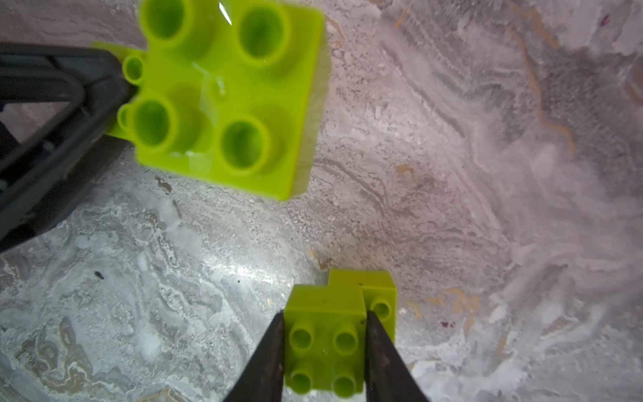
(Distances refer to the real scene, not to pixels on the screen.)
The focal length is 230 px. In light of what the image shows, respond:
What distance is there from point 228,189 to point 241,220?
0.018 meters

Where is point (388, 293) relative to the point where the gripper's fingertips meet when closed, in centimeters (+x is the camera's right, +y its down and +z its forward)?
(3.0, -1.0, 0.7)

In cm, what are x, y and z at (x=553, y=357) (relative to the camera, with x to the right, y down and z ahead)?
(12.1, 7.8, 11.8)

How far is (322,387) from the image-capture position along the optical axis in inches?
3.33

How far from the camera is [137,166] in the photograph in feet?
0.425

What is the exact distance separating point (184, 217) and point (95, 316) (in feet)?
0.284

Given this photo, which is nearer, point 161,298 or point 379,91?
point 379,91

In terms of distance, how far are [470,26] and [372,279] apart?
12.2cm

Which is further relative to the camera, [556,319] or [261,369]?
[556,319]

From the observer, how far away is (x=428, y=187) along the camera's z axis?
0.116m

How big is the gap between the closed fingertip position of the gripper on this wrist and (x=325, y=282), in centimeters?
3.1

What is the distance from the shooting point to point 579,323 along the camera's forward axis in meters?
0.115

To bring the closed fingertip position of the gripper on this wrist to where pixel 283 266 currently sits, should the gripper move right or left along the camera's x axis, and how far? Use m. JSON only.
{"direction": "left", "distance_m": 0.022}

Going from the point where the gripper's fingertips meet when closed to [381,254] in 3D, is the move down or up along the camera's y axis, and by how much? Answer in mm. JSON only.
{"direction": "up", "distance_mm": 22}

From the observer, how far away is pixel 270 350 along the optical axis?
2.93 inches

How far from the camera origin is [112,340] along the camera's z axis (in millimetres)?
142

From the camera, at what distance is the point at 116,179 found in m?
0.132

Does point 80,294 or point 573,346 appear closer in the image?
point 573,346

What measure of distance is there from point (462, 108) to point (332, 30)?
7.4 centimetres

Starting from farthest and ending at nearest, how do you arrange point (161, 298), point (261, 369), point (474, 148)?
1. point (161, 298)
2. point (474, 148)
3. point (261, 369)

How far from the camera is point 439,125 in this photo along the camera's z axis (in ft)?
0.370

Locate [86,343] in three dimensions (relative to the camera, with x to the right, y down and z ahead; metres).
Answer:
(-0.149, 0.087, 0.143)

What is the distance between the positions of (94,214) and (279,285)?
0.118 meters

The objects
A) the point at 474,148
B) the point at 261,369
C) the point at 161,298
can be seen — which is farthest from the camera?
the point at 161,298

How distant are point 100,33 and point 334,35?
5.09 inches

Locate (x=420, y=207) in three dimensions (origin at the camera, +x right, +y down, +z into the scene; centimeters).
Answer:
(5.1, 0.5, 11.7)

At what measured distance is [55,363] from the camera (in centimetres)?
14.7
